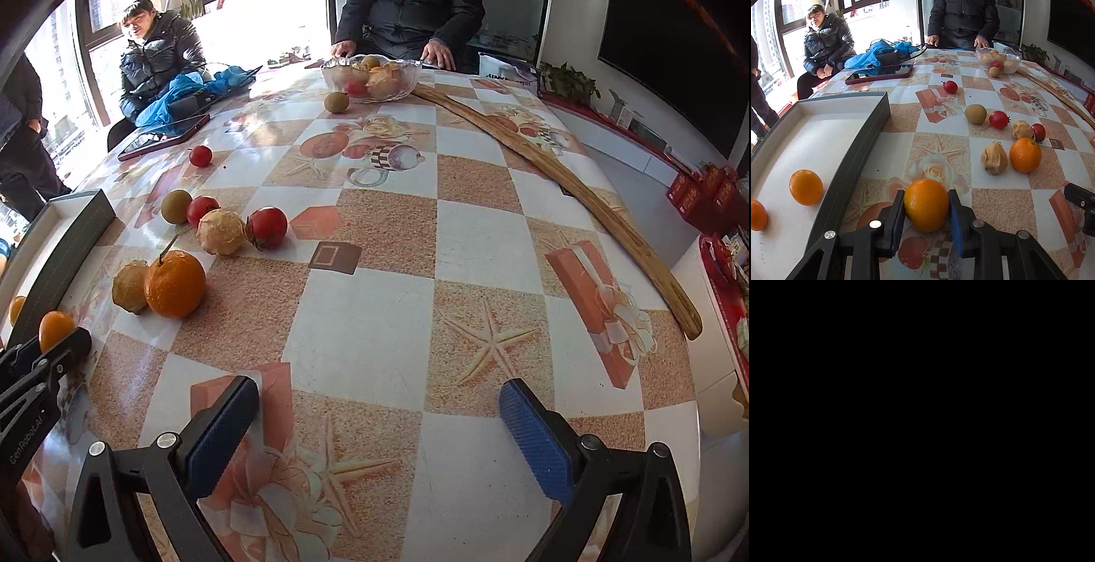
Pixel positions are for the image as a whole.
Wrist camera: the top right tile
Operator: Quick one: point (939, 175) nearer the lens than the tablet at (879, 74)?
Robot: yes
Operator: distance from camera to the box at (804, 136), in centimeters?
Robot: I'd estimate 20 centimeters.
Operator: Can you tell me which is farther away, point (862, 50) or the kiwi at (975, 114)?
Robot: Point (862, 50) sits farther back.
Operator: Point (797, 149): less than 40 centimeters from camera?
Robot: yes
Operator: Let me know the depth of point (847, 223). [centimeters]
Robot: Approximately 11 centimeters.
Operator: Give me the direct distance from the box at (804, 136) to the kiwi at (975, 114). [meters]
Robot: About 0.25 meters, straight-line.
